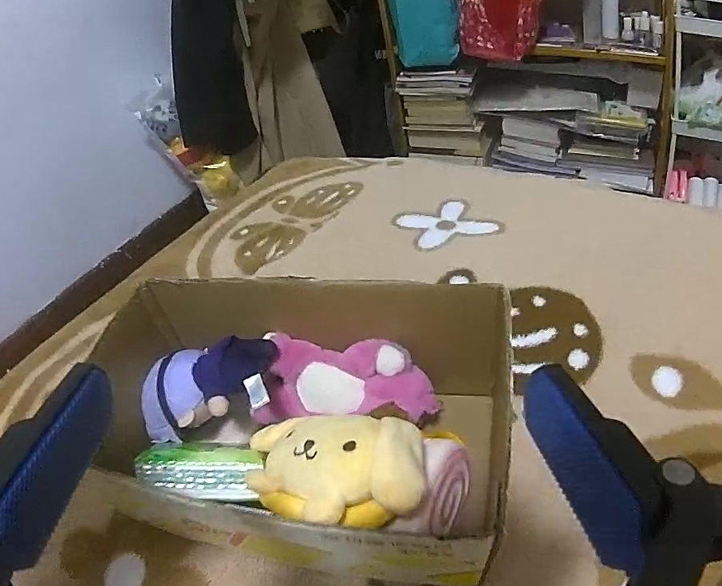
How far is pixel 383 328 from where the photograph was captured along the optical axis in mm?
297

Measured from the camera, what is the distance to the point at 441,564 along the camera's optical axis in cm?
20.2

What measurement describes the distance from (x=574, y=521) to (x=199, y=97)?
111.7 centimetres

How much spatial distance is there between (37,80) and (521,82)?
1158 mm

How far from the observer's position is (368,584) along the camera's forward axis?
0.252 meters

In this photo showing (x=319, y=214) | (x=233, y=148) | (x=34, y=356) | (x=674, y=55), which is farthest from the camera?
(x=233, y=148)

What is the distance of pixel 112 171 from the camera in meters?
1.147

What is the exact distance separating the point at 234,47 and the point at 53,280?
750mm

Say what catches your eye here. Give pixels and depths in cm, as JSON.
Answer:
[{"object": "glossy green packet", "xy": [193, 467], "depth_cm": 24.8}, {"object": "cardboard box", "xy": [504, 367], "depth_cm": 23.0}, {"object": "carpet", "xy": [680, 280], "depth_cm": 37.5}, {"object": "yellow plush dog", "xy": [337, 463], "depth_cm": 20.4}, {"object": "pink plush", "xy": [345, 383], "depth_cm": 29.5}, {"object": "purple-haired doll", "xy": [193, 383], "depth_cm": 28.8}]

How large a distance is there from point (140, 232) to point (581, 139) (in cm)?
119.4

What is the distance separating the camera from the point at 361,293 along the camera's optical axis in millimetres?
282

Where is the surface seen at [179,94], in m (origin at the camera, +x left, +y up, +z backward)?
(0.439, 0.475, -1.061)

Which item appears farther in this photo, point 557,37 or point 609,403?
point 557,37

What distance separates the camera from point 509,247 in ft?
1.471

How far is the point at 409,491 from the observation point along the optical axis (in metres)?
0.188

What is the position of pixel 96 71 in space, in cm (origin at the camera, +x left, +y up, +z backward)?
(65.7, 54.0, -100.6)

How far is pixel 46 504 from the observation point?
7.0 centimetres

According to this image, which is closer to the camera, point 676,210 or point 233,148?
point 676,210
